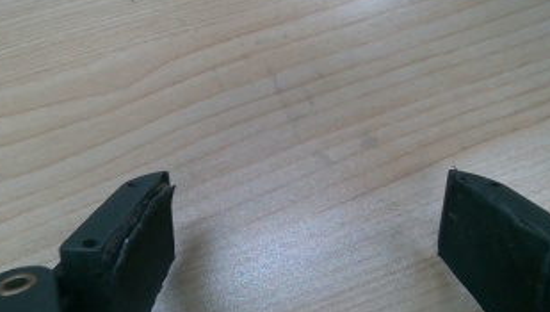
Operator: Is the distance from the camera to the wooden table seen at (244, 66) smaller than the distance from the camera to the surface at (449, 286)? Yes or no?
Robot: no
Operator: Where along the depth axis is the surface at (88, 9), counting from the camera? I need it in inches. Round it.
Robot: 6 inches from the camera.
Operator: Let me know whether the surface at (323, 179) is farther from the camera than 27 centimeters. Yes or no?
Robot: no
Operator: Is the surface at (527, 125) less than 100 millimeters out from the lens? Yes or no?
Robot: no
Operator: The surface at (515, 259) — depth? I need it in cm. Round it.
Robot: The surface at (515, 259) sits about 7 centimeters away.
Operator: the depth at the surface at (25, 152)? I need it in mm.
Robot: Around 130 millimeters.
